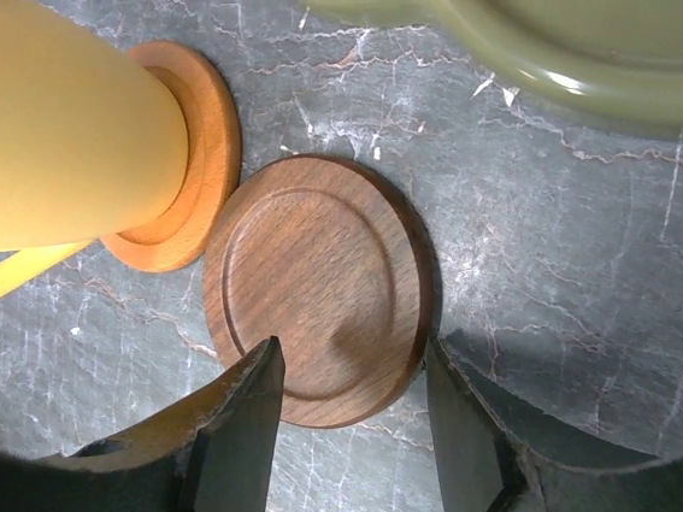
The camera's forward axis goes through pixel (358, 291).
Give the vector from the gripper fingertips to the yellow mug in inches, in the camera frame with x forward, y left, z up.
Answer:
(-0.6, 3.4, 2.1)
